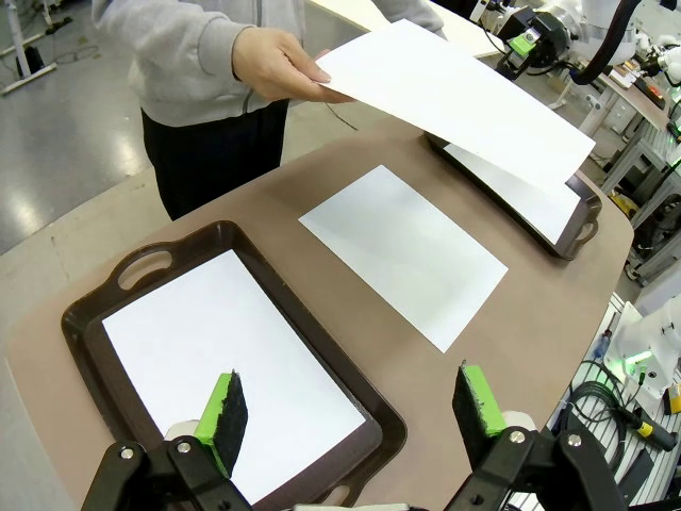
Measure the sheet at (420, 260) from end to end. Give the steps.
Physical size ≈ 29.5 cm
Opposite edges: (343, 189), (476, 312)
Apparent size = sqrt((476 - 343)^2 + (312 - 189)^2) = 181 px
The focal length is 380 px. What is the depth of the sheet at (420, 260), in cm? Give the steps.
Depth = focal length * physical size / apparent size = 380 * 29.5 / 181 = 61.9 cm
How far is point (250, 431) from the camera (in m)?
0.410
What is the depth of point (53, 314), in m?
0.432
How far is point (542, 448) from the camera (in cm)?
8.8
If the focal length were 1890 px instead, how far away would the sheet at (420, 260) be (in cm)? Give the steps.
Depth = focal length * physical size / apparent size = 1890 * 29.5 / 181 = 308.0 cm
